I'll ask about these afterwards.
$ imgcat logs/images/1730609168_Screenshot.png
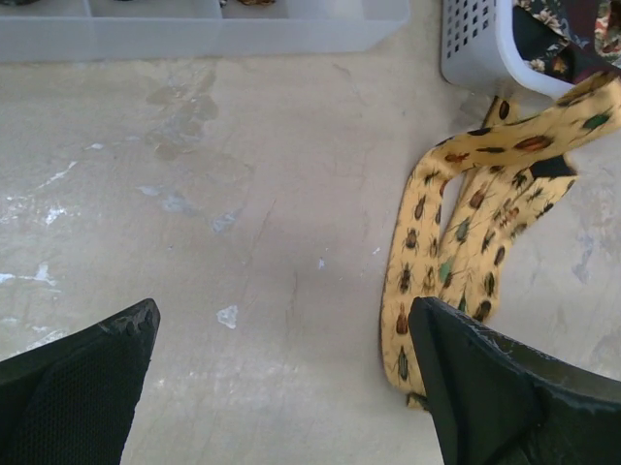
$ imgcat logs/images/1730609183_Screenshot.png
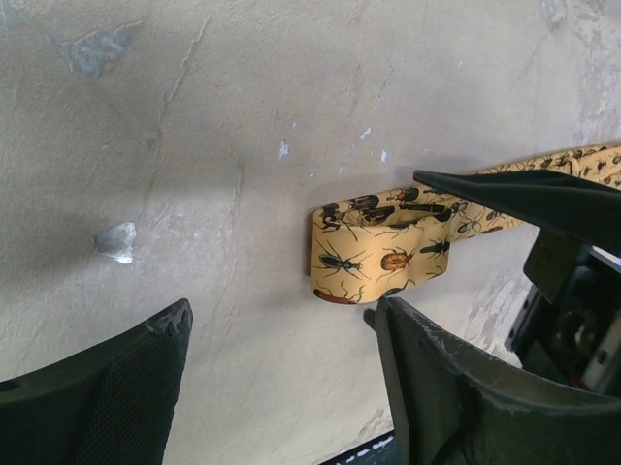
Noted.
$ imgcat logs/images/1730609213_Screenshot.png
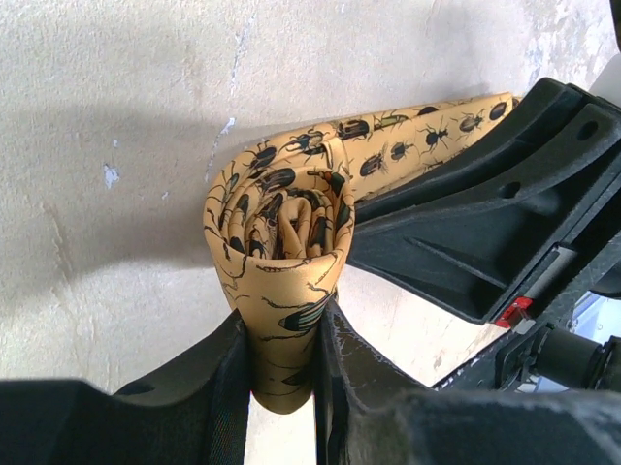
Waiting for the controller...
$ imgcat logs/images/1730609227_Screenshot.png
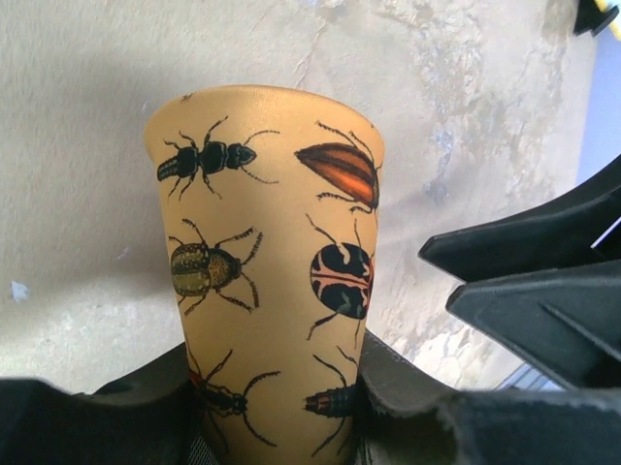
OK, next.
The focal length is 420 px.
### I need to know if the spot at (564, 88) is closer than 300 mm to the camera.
No

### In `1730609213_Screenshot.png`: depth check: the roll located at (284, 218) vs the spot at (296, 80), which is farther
spot at (296, 80)

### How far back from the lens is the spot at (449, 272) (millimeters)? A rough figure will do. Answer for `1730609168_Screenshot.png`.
387

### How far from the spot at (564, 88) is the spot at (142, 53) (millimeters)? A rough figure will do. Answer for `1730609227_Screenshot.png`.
476

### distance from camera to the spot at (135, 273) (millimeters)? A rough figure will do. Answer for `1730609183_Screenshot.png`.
174

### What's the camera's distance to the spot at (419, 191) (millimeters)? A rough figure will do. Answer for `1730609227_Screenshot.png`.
305

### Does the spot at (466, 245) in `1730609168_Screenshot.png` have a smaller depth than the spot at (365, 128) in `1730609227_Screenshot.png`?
No

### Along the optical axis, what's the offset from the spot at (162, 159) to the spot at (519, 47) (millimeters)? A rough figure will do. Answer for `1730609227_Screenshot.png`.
289

